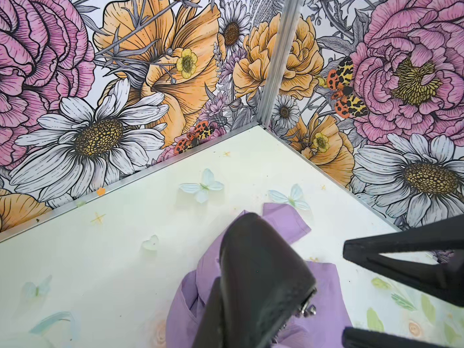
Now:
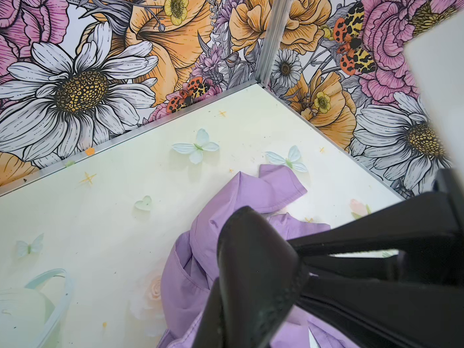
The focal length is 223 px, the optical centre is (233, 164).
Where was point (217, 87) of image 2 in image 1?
[222, 129]
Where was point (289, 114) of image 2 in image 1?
[290, 154]
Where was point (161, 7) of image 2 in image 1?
[174, 64]
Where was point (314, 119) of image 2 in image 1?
[314, 157]
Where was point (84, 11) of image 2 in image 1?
[108, 70]
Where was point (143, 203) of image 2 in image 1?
[150, 242]
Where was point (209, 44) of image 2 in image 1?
[215, 93]
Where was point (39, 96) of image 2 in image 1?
[61, 142]
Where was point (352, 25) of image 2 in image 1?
[343, 76]
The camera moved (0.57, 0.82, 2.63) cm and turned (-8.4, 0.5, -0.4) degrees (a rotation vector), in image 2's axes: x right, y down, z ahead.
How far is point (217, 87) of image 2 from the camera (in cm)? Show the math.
In image 1: (222, 129)
Lens distortion: small, but non-square pixels can throw off triangulation
Estimated depth ≈ 73.2 cm
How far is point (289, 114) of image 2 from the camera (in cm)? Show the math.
In image 1: (290, 154)
Lens distortion: small
With the camera's turn undone = (290, 154) rotated by (8.4, -0.5, 0.4) degrees = (289, 121)
Parallax in y = 121 - 114 = 7 px, too small to triangulate
Estimated depth ≈ 72.2 cm
